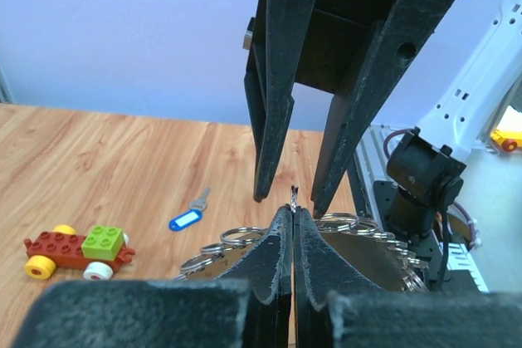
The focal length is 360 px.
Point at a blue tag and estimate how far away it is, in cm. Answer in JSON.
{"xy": [192, 216], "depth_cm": 49.8}
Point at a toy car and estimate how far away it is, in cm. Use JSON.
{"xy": [96, 252], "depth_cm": 38.7}
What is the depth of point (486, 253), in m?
0.516
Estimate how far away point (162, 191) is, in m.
0.537
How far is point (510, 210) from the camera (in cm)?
60.6
